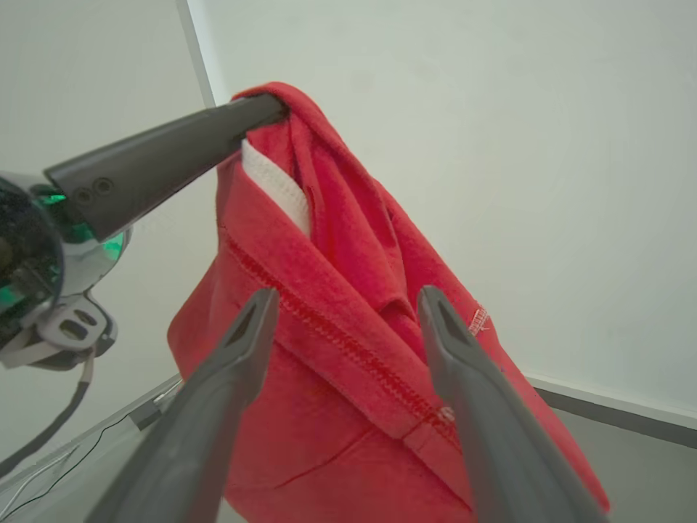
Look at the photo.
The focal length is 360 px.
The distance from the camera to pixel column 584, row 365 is 58 centimeters.
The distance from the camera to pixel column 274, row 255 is 13 centimeters.
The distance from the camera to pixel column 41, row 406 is 68 centimeters.
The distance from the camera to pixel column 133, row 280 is 79 centimeters.
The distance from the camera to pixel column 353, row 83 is 68 centimeters.
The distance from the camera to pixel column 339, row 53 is 68 centimeters.
